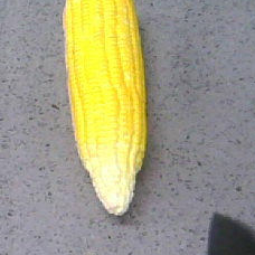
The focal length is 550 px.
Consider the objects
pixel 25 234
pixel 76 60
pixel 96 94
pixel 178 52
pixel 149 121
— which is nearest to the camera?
pixel 25 234

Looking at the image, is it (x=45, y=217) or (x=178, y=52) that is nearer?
(x=45, y=217)

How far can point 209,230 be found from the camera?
32.5cm

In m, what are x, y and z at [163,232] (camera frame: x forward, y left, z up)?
(0.320, -0.020, -0.059)

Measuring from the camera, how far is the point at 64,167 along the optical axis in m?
0.338

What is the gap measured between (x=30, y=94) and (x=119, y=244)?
0.124 meters

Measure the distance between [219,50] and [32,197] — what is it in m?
0.190

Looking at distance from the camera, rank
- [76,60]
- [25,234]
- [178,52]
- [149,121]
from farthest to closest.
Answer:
[178,52] > [149,121] > [76,60] > [25,234]

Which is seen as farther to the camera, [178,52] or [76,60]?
[178,52]

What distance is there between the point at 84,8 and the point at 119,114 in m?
0.093

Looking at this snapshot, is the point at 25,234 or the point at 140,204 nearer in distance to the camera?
the point at 25,234

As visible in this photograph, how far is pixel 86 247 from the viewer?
30.6 cm

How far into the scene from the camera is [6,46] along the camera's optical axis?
1.315ft

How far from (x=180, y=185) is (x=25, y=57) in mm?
146

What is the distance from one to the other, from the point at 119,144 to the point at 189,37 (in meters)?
0.154

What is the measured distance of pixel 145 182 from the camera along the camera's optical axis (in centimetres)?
34.0

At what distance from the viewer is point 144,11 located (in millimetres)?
447

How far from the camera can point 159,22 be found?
17.35 inches

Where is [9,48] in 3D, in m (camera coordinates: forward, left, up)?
(0.400, 0.086, 0.059)

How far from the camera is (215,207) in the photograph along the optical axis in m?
0.337

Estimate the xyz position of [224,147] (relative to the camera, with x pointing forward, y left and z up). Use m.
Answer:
(0.367, -0.060, -0.013)

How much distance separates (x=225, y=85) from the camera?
0.405 m

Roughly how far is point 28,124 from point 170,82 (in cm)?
10.8
